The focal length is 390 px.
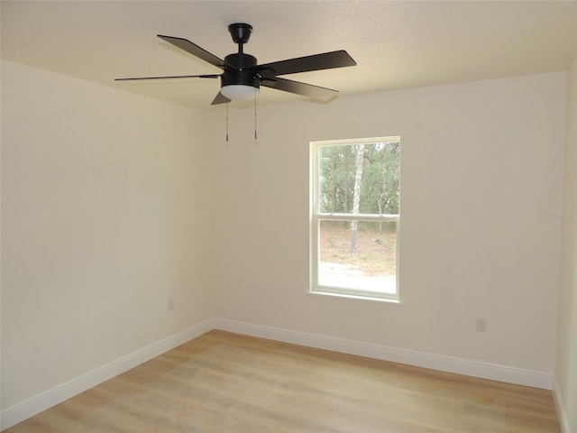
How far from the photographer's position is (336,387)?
313cm

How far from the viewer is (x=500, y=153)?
123 inches

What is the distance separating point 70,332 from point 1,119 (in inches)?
63.3

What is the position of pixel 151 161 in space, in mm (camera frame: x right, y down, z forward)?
(-1298, -524, 3680)

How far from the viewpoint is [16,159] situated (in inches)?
103

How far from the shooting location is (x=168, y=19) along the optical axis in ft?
6.53

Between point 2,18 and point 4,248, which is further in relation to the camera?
point 4,248

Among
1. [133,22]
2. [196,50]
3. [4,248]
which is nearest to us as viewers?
[196,50]

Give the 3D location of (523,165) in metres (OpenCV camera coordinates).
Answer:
(1.85, -0.40, 3.06)

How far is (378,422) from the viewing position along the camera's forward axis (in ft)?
8.72

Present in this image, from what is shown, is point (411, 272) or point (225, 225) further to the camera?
point (225, 225)

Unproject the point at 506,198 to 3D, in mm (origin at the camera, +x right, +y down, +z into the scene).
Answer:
(1747, -141, 3127)

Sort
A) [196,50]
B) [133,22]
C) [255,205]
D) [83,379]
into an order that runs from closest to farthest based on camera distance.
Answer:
[196,50] → [133,22] → [83,379] → [255,205]

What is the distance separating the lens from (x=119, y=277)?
3398mm

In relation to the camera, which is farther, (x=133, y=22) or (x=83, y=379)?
(x=83, y=379)

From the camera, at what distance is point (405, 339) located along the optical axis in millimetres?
3551

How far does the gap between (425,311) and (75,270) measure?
9.62 feet

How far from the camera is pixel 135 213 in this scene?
3535 mm

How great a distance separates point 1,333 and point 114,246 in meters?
1.02

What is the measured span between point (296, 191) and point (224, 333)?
1.79 metres

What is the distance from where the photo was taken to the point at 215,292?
453 cm

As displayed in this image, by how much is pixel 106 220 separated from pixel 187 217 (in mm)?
976

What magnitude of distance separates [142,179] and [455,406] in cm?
318
